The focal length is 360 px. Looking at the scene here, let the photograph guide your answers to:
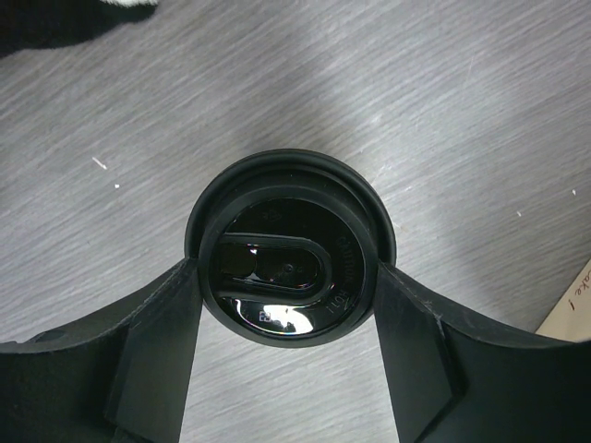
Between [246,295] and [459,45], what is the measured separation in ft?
0.596

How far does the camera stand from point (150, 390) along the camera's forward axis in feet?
0.289

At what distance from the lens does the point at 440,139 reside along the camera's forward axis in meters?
0.221

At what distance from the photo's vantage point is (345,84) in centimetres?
21.3

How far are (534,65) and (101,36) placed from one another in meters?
0.251

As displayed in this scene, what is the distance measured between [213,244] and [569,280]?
250 millimetres

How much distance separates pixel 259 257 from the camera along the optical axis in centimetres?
13.7

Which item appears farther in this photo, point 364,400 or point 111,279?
point 364,400

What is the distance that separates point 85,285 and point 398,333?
24.6 cm

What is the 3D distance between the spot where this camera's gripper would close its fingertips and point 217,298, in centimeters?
3.1

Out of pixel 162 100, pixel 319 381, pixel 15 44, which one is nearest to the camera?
pixel 15 44

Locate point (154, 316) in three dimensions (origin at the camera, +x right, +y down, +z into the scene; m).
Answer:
(-0.036, 0.023, 0.091)

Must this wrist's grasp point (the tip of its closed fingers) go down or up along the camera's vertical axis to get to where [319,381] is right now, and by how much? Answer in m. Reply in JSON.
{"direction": "down", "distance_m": 0.108}

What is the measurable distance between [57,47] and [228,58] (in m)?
0.092

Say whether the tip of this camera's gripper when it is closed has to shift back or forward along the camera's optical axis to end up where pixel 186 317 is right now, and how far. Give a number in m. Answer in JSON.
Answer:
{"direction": "back", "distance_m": 0.033}

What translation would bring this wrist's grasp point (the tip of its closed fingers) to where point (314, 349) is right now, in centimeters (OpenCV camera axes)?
(1.7, 7.8, 12.8)

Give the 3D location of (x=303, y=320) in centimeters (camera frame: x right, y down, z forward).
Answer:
(0.3, 3.8, 14.2)

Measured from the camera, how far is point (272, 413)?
30.1 centimetres

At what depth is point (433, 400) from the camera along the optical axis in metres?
0.082

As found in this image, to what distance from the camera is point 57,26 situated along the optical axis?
7.08 inches

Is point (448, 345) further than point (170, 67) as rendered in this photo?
No

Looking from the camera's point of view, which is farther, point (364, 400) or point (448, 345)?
point (364, 400)

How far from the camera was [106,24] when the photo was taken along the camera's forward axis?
0.634ft

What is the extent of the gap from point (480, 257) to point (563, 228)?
5.5 centimetres

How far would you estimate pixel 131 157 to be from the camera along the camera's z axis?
0.765 ft

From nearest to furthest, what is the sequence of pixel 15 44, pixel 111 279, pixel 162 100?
pixel 15 44 < pixel 162 100 < pixel 111 279

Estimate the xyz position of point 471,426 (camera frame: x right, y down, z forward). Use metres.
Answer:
(0.034, 0.040, 0.070)
